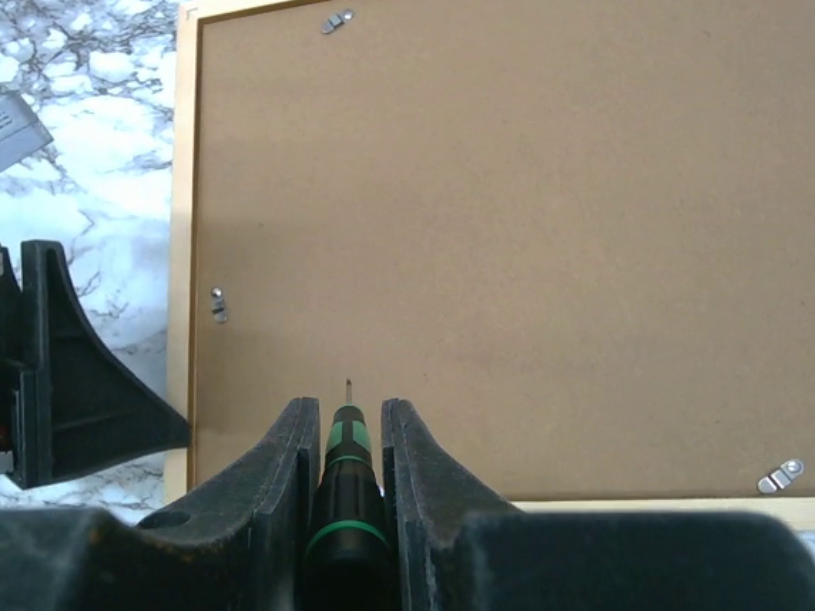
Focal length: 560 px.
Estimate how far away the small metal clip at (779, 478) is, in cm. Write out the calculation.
Real size ≈ 2.3 cm
Opposite edges: (760, 492), (802, 463)
Apparent size = sqrt((802 - 760)^2 + (492 - 463)^2) = 51 px
Distance = focal length * real size / apparent size = 560 * 2.3 / 51 = 25.3 cm
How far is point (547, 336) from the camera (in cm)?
29.1
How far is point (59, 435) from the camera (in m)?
0.24
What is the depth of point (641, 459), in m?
0.27
